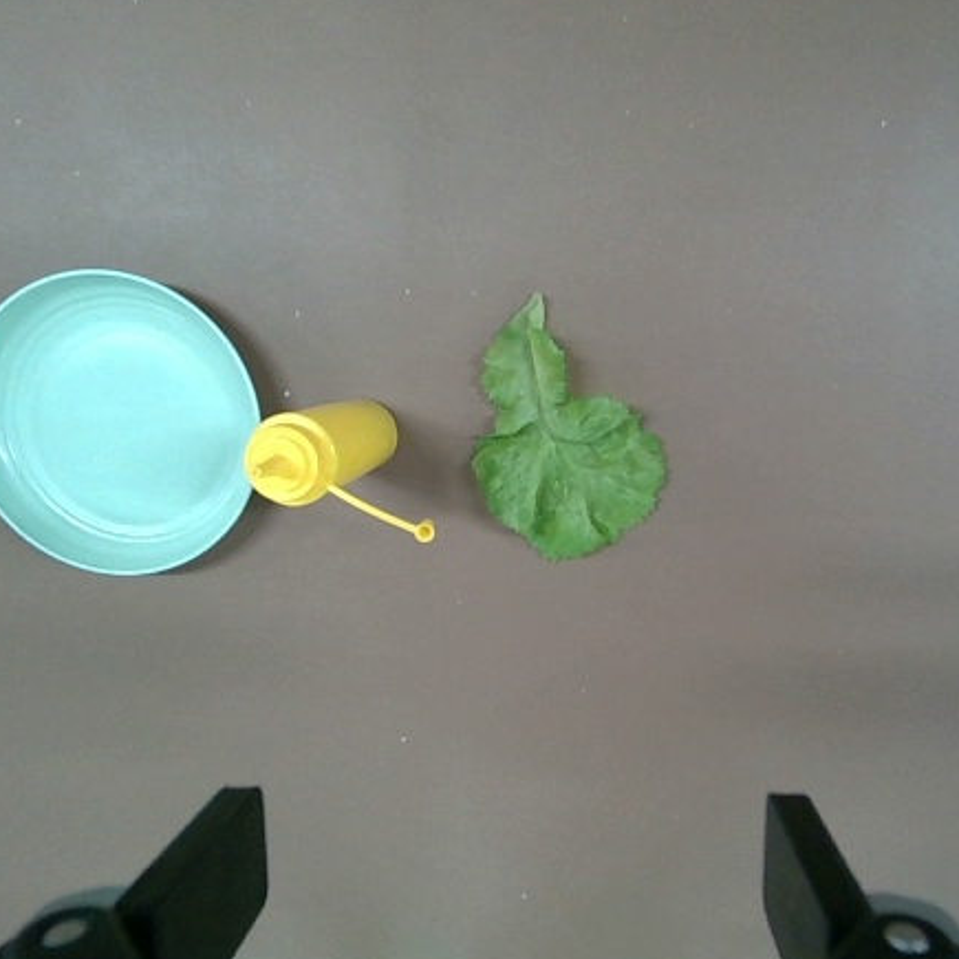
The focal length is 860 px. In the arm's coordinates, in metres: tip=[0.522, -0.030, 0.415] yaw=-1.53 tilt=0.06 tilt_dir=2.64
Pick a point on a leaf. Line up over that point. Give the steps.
Leaf: at (569, 470)
Spot straight below the gripper: (574, 491)
Gap right in the image ≈ -0.002 m
Gap up in the image ≈ 0.014 m
Image right, in the arm's axes = (cos(yaw), sin(yaw)) = (cos(-1.53), sin(-1.53)) = (0.041, -0.999)
Image up, in the arm's axes = (-sin(yaw), cos(yaw)) = (0.999, 0.041)
Move = gap right × image right + gap up × image up = -0.002 × (0.041, -0.999) + 0.014 × (0.999, 0.041) = (0.014, 0.003) m
New position = tip + move = (0.522, -0.030) + (0.014, 0.003) = (0.536, -0.027) m
Distance to move = √(0.014² + 0.003²) = 0.014 m
Lined up before the move (within 0.02 m)? 0.014 < 0.02, so yes
